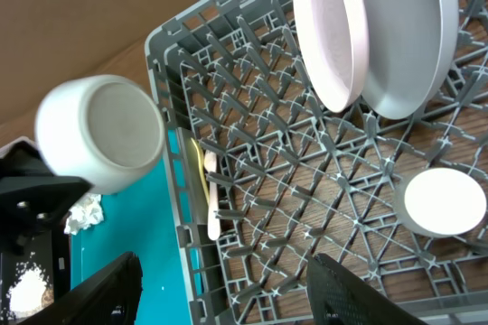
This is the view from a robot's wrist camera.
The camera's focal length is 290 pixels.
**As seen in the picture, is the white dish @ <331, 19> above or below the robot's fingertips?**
above

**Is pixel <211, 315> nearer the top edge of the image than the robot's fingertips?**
no

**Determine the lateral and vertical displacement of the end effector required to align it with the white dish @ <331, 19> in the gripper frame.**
5.0 inches to the right; 3.2 inches up

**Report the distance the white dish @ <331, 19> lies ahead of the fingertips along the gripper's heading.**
12.6 inches

